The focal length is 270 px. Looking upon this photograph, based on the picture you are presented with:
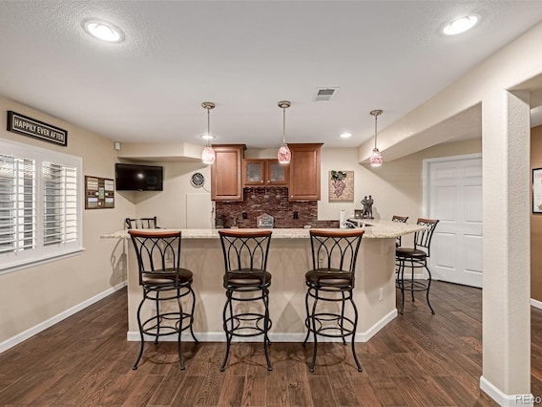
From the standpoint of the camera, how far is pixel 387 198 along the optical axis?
194 inches

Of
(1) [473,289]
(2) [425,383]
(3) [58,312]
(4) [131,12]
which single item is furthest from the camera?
(1) [473,289]

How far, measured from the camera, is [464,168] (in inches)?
175

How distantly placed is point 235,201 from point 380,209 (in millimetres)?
2694

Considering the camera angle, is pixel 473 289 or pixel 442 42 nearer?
pixel 442 42

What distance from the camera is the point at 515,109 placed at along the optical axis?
5.86ft

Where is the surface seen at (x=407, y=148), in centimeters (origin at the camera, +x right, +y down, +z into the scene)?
(191, -77, 372)

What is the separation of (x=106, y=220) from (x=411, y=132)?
4.48 meters

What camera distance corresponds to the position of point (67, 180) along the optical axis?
3439 millimetres

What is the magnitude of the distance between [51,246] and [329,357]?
337cm

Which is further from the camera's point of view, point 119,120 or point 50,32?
point 119,120

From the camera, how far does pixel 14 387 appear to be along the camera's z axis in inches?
82.4

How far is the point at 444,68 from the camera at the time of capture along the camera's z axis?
2.07 metres

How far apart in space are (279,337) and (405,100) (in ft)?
9.03

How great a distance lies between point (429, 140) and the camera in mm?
3254

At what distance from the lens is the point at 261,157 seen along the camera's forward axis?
16.4 ft

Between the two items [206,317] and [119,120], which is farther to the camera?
[119,120]

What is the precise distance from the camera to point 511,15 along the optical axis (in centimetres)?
150

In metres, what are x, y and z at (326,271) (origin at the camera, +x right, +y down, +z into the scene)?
(0.50, 0.61, 2.40)

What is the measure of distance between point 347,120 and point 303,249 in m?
1.77

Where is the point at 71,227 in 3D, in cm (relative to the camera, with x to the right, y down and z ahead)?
(-261, 32, 348)

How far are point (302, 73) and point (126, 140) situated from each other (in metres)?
3.50

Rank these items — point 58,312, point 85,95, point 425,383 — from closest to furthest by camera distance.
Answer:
point 425,383
point 85,95
point 58,312
